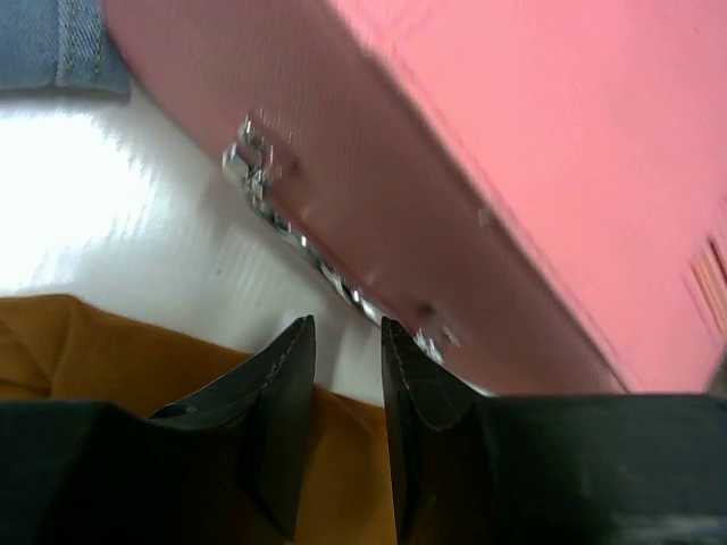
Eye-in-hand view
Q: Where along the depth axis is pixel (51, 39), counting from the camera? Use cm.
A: 12.3 cm
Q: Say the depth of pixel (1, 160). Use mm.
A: 134 mm
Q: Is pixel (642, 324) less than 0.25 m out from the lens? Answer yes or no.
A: yes
